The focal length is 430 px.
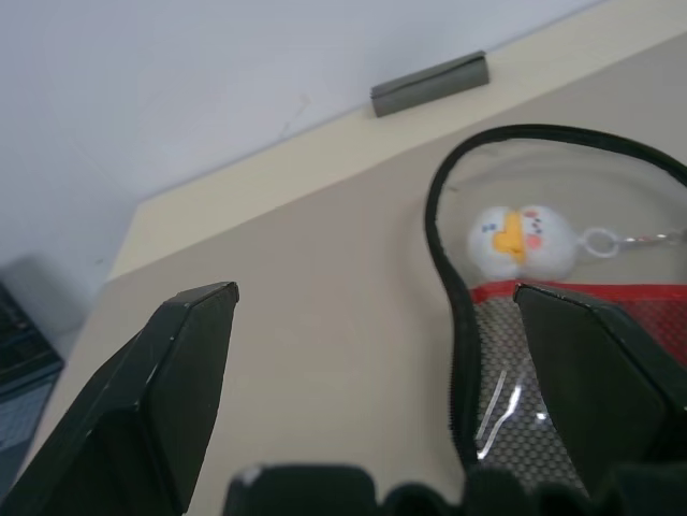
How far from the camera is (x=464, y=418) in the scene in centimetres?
18.8

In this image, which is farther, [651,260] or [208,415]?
[651,260]

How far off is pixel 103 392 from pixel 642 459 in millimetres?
80

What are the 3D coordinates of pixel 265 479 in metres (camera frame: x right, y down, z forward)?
(-0.009, 0.027, 0.051)

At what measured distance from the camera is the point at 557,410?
83mm

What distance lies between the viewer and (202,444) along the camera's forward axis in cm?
7.6

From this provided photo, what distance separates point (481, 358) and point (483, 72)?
414 millimetres

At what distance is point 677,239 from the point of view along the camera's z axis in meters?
0.248

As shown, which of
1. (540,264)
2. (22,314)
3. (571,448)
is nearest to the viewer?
(571,448)

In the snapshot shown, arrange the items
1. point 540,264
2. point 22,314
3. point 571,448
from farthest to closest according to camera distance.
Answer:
point 22,314 → point 540,264 → point 571,448

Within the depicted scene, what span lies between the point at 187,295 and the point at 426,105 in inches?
19.78

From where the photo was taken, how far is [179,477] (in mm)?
67

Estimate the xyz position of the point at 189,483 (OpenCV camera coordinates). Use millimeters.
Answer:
(-26, 38, 71)

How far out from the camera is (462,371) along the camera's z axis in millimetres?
201

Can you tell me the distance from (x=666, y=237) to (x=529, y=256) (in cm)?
9.2

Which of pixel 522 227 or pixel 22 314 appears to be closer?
pixel 522 227

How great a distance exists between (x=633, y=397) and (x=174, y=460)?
7.2 centimetres

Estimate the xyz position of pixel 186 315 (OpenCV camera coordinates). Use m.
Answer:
(-0.028, 0.010, 0.074)

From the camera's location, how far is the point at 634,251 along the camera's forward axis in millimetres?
254

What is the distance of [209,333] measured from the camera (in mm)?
83

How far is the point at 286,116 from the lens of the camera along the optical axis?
2.011ft

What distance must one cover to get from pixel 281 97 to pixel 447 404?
19.89 inches
